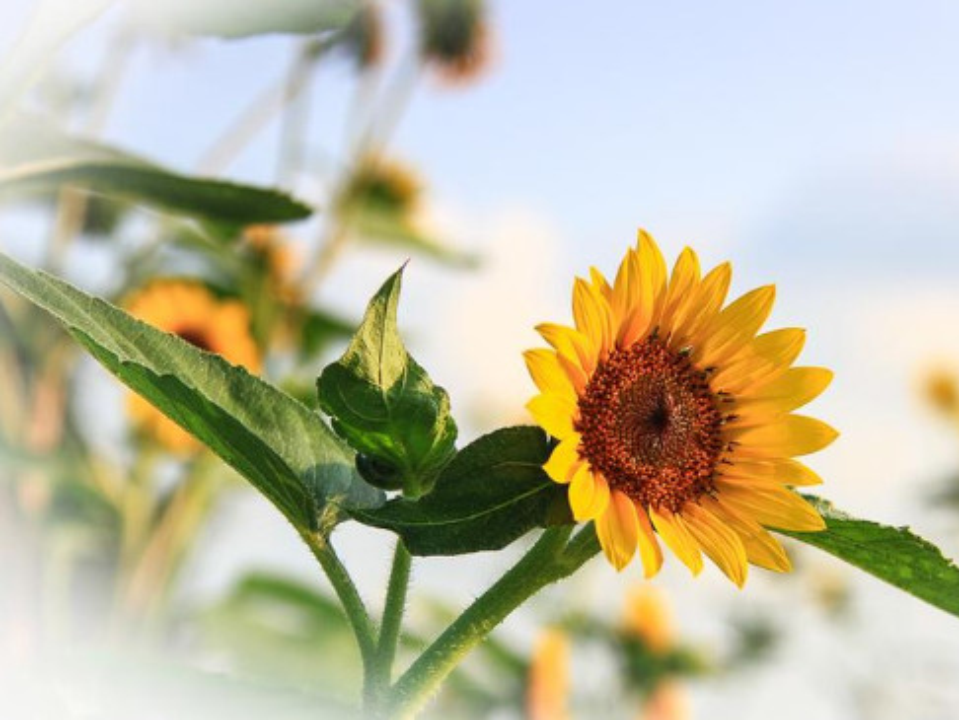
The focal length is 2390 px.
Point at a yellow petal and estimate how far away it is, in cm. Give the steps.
Position in the image: (784, 438)
Endpoints: (735, 444), (837, 432)
Apparent size = sqrt((837 - 735)**2 + (444 - 432)**2) = 103 px
True size ~ 3.4 cm
Depth = focal length * true size / apparent size = 2390 * 3.4 / 103 = 78.9 cm
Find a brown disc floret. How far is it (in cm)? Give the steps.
Position in the image: (652, 425)
Endpoints: (626, 348), (679, 507)
Apparent size = sqrt((679 - 626)**2 + (507 - 348)**2) = 168 px
True size ~ 5.6 cm
Depth = focal length * true size / apparent size = 2390 * 5.6 / 168 = 79.7 cm
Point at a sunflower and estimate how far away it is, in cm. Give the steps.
Position in the image: (679, 417)
Endpoints: (596, 271), (754, 563)
Apparent size = sqrt((754 - 596)**2 + (563 - 271)**2) = 332 px
True size ~ 11.0 cm
Depth = focal length * true size / apparent size = 2390 * 11.0 / 332 = 79.2 cm
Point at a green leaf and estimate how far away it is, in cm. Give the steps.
Position in the image: (389, 403)
Endpoints: (369, 302), (415, 496)
Apparent size = sqrt((415 - 369)**2 + (496 - 302)**2) = 199 px
True size ~ 5.9 cm
Depth = focal length * true size / apparent size = 2390 * 5.9 / 199 = 70.9 cm
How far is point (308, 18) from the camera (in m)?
0.89
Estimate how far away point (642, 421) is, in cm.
80.3
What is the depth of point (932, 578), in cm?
71.5
